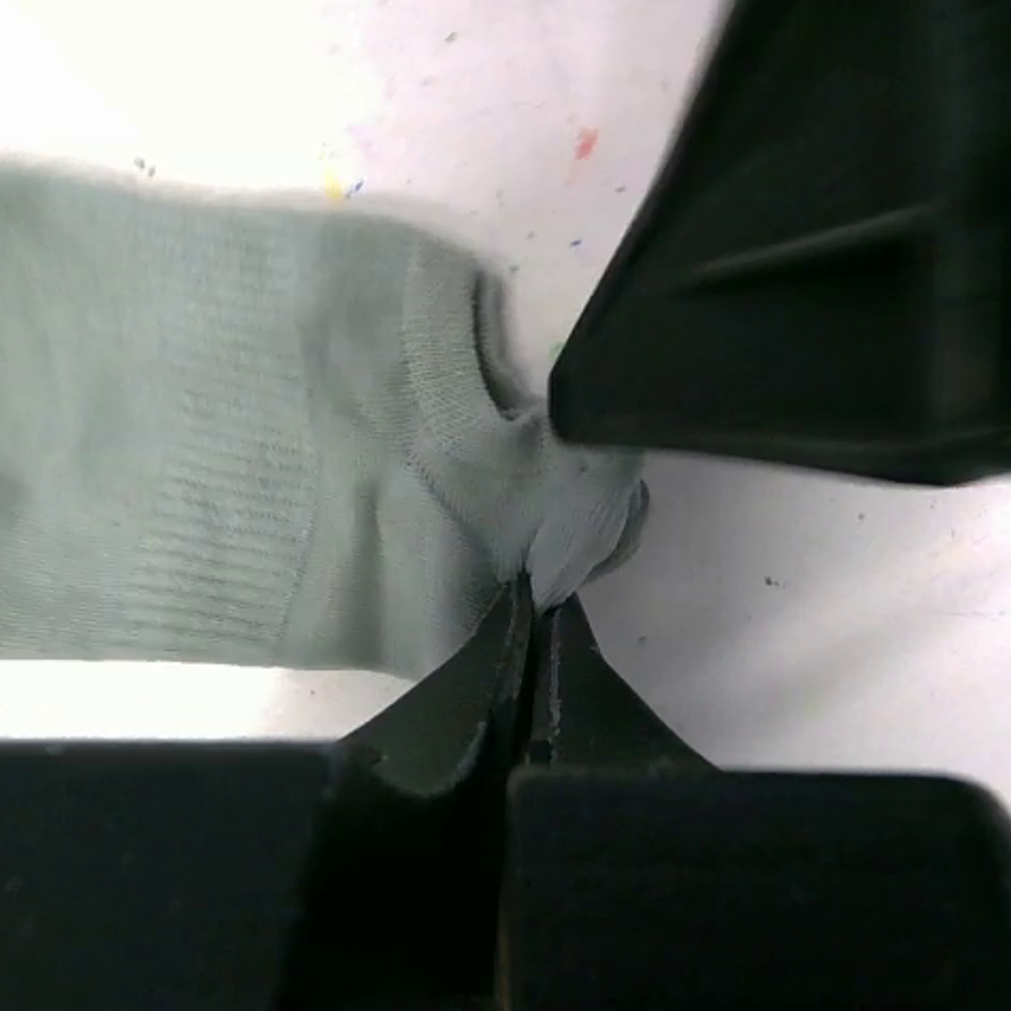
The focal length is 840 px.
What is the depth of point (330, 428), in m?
0.151
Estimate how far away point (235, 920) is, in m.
0.030
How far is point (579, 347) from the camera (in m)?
0.126
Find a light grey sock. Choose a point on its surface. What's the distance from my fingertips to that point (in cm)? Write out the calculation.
Where the fingertips would meet: pixel (544, 604), depth ≈ 14.9 cm
Light grey sock: pixel (220, 431), depth ≈ 14.7 cm
Ahead = object depth - fingertip depth = 14.7 - 14.9 = -0.2 cm
Right of the fingertips ≈ -5.8 cm
Down from the fingertips ≈ -3.1 cm
Distance = sqrt(ahead^2 + right^2 + down^2) = sqrt((-0.2)^2 + (-5.8)^2 + (-3.1)^2) = 6.6 cm
